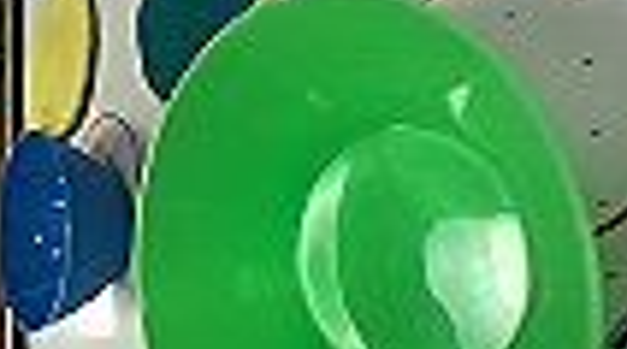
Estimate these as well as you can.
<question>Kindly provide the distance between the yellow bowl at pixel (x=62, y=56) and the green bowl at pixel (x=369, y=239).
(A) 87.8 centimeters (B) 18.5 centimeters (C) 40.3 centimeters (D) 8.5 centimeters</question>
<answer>C</answer>
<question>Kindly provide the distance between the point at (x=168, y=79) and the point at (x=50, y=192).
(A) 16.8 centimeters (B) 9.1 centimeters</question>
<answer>A</answer>
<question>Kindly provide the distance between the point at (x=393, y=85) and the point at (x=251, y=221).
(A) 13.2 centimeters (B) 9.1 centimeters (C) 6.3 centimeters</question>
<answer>B</answer>
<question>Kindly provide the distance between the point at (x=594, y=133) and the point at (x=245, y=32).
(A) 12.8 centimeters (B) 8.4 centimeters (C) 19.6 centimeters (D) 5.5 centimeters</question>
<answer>A</answer>
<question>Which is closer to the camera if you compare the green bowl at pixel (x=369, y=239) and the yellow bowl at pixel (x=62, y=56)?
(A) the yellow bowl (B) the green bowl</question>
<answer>B</answer>
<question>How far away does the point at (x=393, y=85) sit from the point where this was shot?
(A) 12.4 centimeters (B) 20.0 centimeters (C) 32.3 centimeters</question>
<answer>B</answer>
